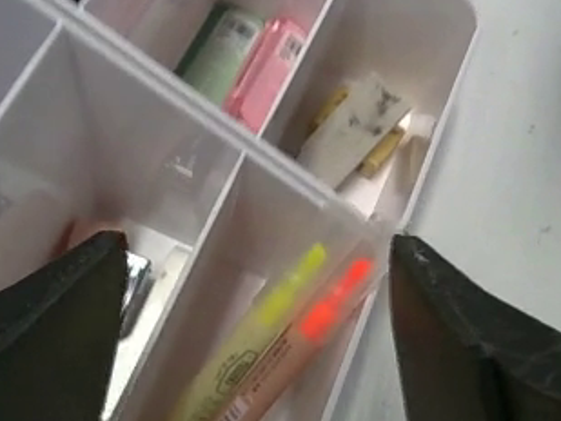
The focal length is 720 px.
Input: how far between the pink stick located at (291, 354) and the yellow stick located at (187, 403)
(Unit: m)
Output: 0.035 m
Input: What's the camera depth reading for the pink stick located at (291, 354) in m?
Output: 0.201 m
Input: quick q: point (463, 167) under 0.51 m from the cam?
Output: Yes
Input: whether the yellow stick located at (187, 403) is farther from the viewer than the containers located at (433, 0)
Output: No
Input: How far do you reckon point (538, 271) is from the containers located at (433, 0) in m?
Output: 0.118 m
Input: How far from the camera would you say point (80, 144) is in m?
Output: 0.207 m
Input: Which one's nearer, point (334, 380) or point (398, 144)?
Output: Point (334, 380)
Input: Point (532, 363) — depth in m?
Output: 0.082 m
